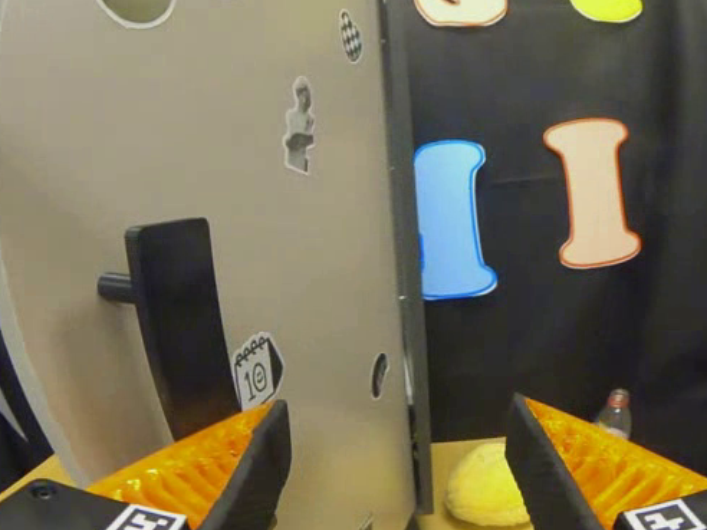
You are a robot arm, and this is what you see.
distance from camera to the spot at pixel (536, 107) (m): 0.675
the spot at pixel (572, 437) distance to camera (m): 0.115
the spot at pixel (597, 523) camera depth (m): 0.075
the spot at pixel (585, 331) range from camera (m): 0.740
the spot at pixel (542, 273) camera distance (m): 0.734
the spot at pixel (461, 287) depth estimate (m): 0.762
the spot at pixel (472, 118) depth value (m): 0.699
range the spot at pixel (536, 107) to the spot at pixel (597, 523) (m): 0.737
